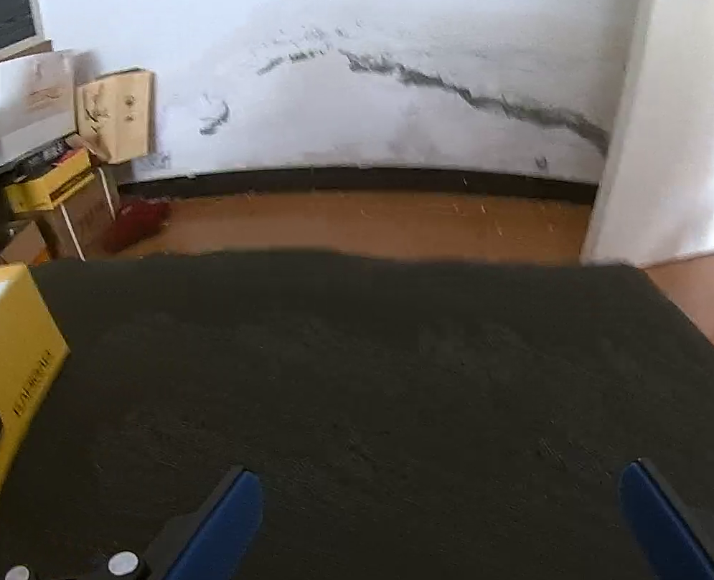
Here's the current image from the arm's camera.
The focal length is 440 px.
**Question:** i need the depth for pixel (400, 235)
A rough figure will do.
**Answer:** 1391 mm

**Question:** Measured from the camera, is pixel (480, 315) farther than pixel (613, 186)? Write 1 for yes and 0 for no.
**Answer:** 0

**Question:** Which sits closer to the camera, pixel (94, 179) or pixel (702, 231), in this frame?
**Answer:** pixel (702, 231)

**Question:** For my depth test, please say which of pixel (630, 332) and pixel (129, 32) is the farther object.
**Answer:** pixel (129, 32)

